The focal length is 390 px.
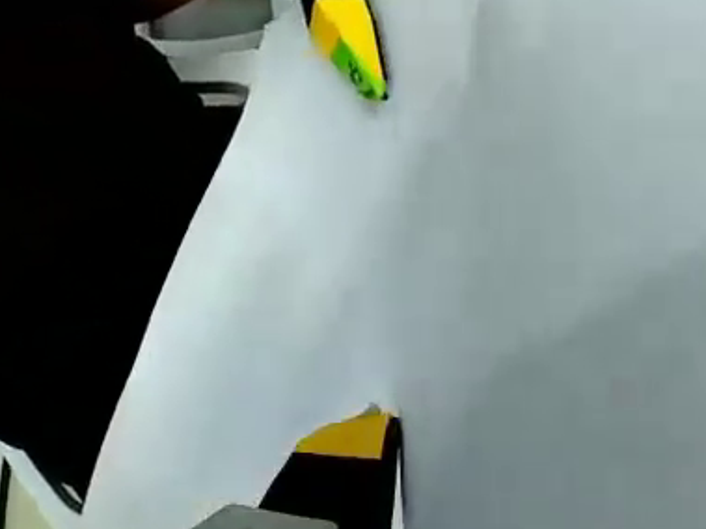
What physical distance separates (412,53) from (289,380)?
0.142 meters

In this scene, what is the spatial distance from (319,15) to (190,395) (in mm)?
179

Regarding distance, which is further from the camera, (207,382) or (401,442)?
(207,382)

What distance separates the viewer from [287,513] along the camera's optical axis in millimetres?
67

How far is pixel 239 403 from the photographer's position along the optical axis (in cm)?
16.7

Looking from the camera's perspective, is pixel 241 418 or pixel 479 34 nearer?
pixel 479 34

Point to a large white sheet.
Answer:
[643,267]

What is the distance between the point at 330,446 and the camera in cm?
9.6

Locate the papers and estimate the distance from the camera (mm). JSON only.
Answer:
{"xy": [271, 248], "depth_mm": 182}

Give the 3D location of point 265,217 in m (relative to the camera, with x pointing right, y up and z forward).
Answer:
(-0.043, 0.023, 0.187)

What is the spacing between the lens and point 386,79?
5.53 inches

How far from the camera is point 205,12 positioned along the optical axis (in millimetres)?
572

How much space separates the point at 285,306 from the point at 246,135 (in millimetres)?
102

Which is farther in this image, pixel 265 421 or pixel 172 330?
pixel 172 330

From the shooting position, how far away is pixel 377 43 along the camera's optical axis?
0.134m

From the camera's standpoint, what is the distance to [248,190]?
197mm

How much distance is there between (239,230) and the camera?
7.58 inches

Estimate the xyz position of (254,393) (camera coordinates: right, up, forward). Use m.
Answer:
(-0.045, -0.059, 0.167)

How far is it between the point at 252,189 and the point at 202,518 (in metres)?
0.169
